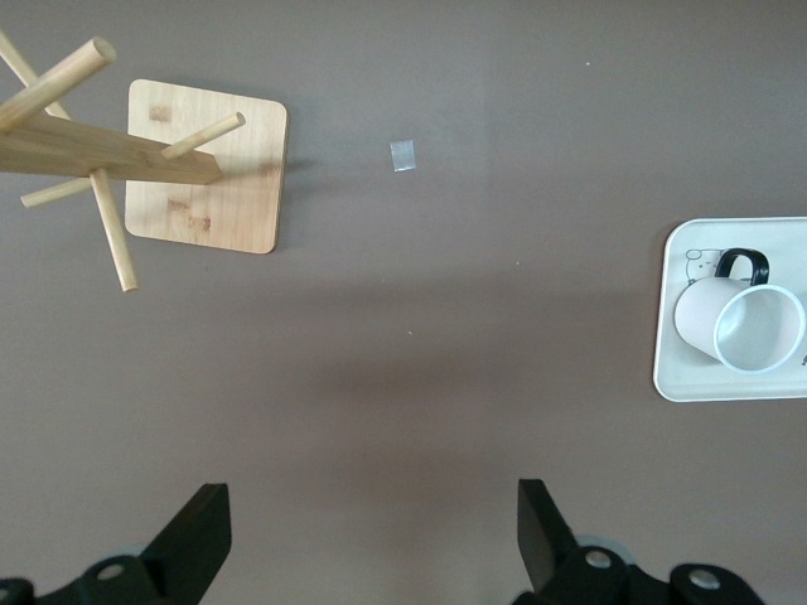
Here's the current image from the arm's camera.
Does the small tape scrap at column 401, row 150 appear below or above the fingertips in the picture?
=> Above.
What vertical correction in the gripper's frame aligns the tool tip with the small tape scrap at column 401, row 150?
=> 199 millimeters up.
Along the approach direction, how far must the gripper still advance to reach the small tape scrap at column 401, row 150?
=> 379 millimeters.
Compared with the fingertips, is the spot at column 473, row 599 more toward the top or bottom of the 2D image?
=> Bottom.
